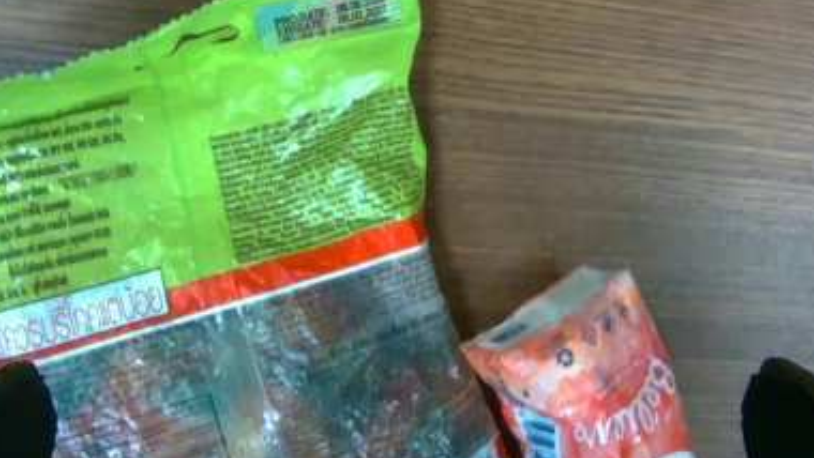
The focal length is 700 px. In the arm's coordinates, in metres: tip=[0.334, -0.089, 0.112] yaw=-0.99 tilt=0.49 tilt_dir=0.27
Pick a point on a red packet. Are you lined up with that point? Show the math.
Red packet: at (575, 362)
Where the gripper would land: (342, 281)
Offset right in the image: about 0.061 m
Offset up in the image: about -0.020 m
Image right, in the arm's axes = (cos(yaw), sin(yaw)) = (cos(-0.99), sin(-0.99)) = (0.549, -0.836)
Image up, in the arm's axes = (-sin(yaw), cos(yaw)) = (0.836, 0.549)
Move = offset right * image right + offset up * image up = 0.061 * (0.549, -0.836) + (-0.020) * (0.836, 0.549) = (0.017, -0.062) m
Goal = tip + move = (0.334, -0.089) + (0.017, -0.062) = (0.351, -0.151) m
Length of the move = sqrt(0.017^2 + (-0.062)^2) = 0.064 m
Lined up (within 0.02 m)? 0.064 >= 0.02, so no
